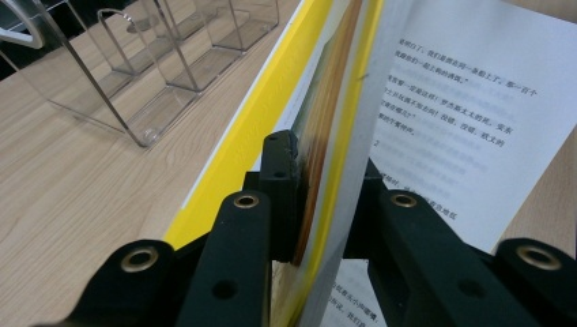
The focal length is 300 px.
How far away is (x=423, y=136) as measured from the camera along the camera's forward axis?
14.6 centimetres

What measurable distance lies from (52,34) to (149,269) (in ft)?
0.673

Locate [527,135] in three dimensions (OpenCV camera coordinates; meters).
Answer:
(0.107, -0.012, 0.130)

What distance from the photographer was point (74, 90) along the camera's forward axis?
0.777 ft

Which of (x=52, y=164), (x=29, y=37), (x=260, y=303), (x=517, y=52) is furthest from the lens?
(x=52, y=164)

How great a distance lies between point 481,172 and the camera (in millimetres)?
135

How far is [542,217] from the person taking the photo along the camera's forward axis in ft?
0.593

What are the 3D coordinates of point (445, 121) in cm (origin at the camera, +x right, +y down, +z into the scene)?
(7.7, -2.0, 14.3)

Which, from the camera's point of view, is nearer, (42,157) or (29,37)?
(29,37)

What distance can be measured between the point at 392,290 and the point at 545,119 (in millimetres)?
116

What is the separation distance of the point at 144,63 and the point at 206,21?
0.101 m

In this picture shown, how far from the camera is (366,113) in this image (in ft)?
0.212

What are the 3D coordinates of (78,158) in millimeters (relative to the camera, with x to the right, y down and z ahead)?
(-191, -4, 267)

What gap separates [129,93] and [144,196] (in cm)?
15.0

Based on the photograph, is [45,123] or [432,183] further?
[45,123]

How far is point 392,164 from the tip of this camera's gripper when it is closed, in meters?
0.057

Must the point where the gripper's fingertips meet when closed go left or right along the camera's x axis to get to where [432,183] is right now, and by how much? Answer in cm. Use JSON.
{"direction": "right", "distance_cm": 5.9}

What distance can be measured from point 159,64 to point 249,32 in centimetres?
11.7

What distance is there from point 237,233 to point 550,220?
0.208m

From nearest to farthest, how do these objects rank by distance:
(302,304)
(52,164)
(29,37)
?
(302,304) < (29,37) < (52,164)

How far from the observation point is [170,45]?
1.211ft

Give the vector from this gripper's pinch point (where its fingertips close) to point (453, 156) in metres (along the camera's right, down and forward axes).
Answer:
(0.069, -0.010, 0.027)

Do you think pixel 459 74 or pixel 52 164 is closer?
pixel 459 74

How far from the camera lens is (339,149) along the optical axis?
6.8 centimetres

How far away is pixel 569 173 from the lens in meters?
0.197

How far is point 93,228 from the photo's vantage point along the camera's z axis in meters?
0.217

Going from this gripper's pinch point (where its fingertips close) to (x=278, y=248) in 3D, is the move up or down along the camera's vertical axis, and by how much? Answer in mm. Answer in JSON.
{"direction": "down", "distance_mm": 17}
